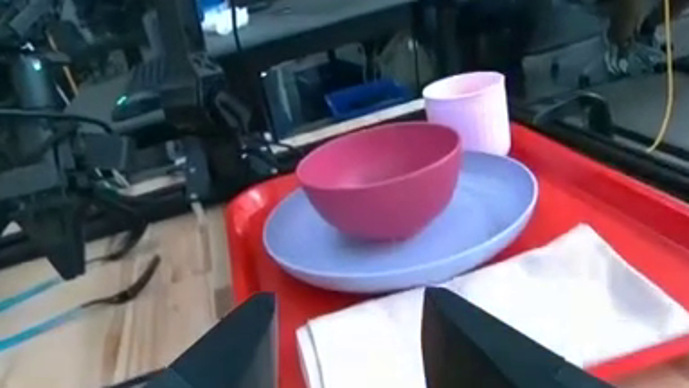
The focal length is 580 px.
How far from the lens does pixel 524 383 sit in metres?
0.069

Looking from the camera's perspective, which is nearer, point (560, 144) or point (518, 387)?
point (518, 387)

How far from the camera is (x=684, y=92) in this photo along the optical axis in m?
3.466

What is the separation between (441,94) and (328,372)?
386 millimetres

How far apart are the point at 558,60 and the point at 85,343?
3787 millimetres

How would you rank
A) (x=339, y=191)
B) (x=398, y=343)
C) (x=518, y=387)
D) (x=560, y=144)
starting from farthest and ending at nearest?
(x=560, y=144) > (x=339, y=191) > (x=398, y=343) > (x=518, y=387)

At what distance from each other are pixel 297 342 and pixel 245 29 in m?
0.944

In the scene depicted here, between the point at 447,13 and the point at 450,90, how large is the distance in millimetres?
2351

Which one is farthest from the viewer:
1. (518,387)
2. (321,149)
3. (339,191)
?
(321,149)

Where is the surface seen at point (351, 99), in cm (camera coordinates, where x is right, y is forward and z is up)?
(3.3, 356.0, 56.6)

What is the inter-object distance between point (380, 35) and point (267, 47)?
0.221 metres

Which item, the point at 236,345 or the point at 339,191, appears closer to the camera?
the point at 236,345

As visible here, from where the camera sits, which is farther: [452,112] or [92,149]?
[452,112]

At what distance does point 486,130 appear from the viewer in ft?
2.086

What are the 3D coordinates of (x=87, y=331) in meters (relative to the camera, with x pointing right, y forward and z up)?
(-0.243, 0.526, -0.130)

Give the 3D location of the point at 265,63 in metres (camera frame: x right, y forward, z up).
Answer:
(-0.152, 1.104, 0.246)

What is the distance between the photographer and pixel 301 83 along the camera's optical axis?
11.826 feet

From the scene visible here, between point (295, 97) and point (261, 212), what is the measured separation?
9.769 feet

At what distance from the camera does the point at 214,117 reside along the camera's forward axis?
2.330ft

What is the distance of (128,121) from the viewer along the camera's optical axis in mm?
1063

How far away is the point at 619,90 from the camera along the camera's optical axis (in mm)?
3744

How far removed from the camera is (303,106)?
3.593m

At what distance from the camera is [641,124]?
3246mm
